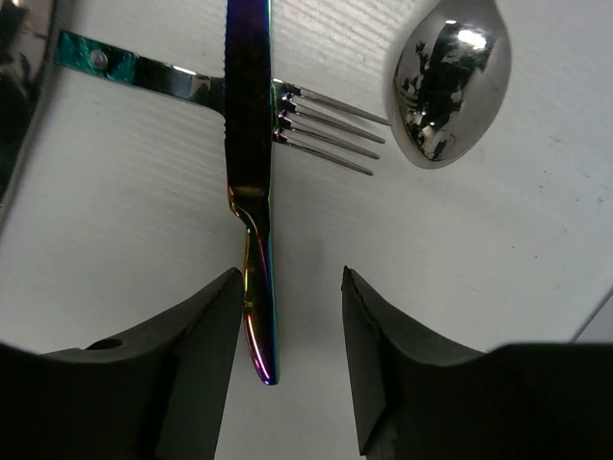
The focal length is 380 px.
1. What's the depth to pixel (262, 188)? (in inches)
Approx. 6.6 inches
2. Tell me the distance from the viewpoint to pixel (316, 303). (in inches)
Approx. 7.6 inches
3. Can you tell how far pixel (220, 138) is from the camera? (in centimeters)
Approx. 16.2 centimeters
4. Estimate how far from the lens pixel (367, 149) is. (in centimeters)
Approx. 16.5 centimeters
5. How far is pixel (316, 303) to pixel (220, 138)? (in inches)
Approx. 3.7 inches
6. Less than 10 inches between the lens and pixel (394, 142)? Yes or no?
Yes
